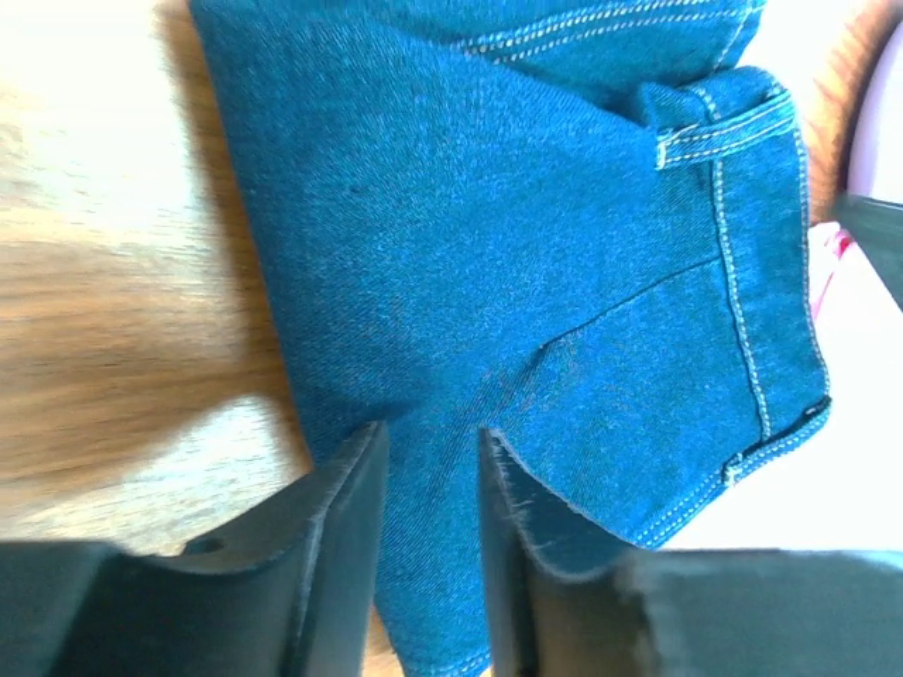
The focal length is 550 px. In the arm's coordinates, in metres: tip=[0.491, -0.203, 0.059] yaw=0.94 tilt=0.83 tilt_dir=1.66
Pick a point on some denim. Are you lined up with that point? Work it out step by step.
Denim: pixel (528, 212)
Going straight down, the gripper lands at: (403, 417)
Gap right in the picture ~ 0.043 m
Gap up in the picture ~ 0.055 m
Picture right, in the arm's axes = (cos(yaw), sin(yaw)) = (cos(0.94), sin(0.94)) = (0.590, 0.808)
Picture up, in the arm's axes = (-sin(yaw), cos(yaw)) = (-0.808, 0.590)
Move = gap right * picture right + gap up * picture up = 0.043 * (0.590, 0.808) + 0.055 * (-0.808, 0.590) = (-0.019, 0.067) m
Goal = tip + move = (0.491, -0.203) + (-0.019, 0.067) = (0.472, -0.136) m
Length of the move = sqrt((-0.019)**2 + 0.067**2) = 0.070 m
Lined up (within 0.02 m)? 0.070 >= 0.02, so no
